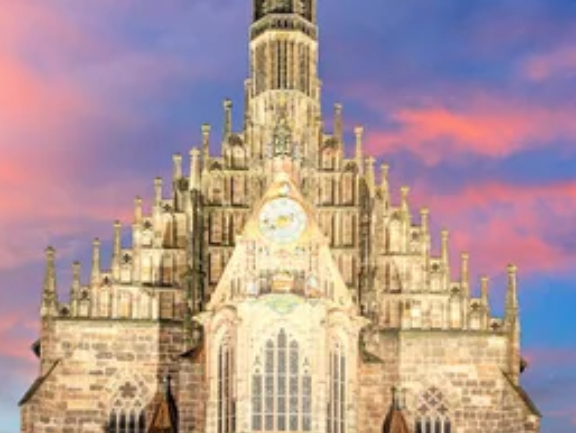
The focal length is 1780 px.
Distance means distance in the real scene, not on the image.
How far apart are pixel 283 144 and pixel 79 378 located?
13.6m

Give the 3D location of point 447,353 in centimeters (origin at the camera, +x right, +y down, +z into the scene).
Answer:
(694, 596, 7756)

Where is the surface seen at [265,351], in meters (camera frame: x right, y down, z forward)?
(-0.90, 5.41, 71.57)

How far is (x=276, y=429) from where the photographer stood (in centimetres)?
7105

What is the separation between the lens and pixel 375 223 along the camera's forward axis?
7855 cm

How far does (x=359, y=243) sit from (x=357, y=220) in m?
1.00

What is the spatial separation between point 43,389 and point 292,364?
11915 millimetres

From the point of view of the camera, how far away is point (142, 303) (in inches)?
3067

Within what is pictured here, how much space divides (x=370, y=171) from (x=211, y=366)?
12590 mm

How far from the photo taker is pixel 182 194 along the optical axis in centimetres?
7953

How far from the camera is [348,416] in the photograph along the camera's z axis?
72663 millimetres

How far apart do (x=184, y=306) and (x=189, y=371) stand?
9.59 ft

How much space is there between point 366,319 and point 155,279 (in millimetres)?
9784

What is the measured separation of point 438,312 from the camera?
257ft

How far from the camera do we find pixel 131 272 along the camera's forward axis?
7822 centimetres

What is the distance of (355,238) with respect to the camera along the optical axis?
79.1m

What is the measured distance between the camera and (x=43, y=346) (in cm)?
7710

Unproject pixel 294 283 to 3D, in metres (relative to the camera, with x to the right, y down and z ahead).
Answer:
(0.27, 2.73, 72.27)
